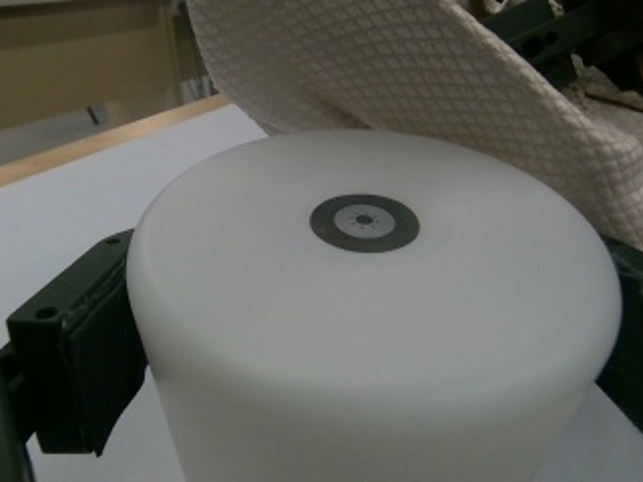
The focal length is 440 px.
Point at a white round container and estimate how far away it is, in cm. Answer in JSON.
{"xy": [376, 354], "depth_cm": 5.1}
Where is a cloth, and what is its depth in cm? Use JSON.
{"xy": [330, 65], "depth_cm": 11.5}
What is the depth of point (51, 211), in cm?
31.7
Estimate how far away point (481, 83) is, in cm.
10.1
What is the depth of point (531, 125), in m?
0.102
